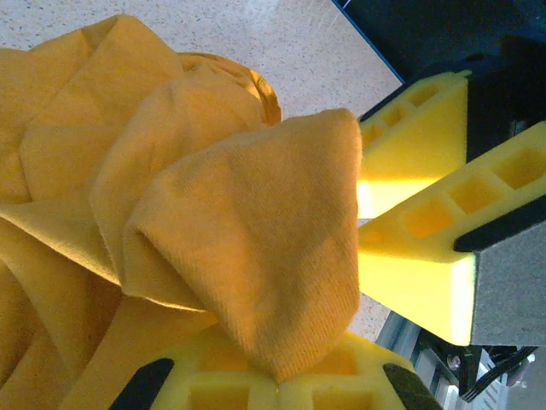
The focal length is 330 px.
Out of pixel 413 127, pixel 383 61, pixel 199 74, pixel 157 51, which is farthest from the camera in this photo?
pixel 383 61

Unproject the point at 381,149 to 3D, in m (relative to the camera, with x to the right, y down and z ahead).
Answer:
(0.038, -0.019, 0.116)

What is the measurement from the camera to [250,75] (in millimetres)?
327

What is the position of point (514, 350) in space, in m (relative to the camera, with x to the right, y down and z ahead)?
(0.262, 0.158, 0.356)

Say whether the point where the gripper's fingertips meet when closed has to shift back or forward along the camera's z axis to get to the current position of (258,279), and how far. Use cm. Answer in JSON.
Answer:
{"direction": "back", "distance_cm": 2.7}

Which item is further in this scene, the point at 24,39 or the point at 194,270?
the point at 24,39

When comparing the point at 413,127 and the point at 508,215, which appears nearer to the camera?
the point at 508,215

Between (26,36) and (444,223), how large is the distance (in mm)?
307

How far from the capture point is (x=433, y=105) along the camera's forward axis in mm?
110

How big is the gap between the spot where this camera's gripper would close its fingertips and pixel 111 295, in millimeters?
90

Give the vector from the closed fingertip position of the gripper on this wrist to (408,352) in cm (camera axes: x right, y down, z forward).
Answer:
(12.3, 10.1, 20.9)

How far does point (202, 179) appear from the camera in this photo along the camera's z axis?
7.7 cm

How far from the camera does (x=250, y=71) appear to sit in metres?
0.33

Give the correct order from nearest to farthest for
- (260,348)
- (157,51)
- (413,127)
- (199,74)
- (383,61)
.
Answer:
(260,348), (413,127), (157,51), (199,74), (383,61)

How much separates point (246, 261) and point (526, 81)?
109mm

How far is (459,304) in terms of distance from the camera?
7.8cm

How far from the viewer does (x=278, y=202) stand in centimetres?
7.2

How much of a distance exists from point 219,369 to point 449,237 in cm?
5.7

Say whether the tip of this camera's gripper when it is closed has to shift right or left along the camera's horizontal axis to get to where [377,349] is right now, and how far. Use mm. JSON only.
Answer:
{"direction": "right", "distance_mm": 20}

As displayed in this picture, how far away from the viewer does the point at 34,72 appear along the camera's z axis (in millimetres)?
211

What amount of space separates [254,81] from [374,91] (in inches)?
9.57

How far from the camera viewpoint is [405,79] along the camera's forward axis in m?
0.59

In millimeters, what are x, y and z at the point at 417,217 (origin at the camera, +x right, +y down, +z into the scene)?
(38, 3, 86)

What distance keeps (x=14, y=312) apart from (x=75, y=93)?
0.14m

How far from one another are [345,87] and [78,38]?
328 millimetres

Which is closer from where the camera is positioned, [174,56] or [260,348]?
[260,348]

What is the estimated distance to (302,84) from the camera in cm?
40.5
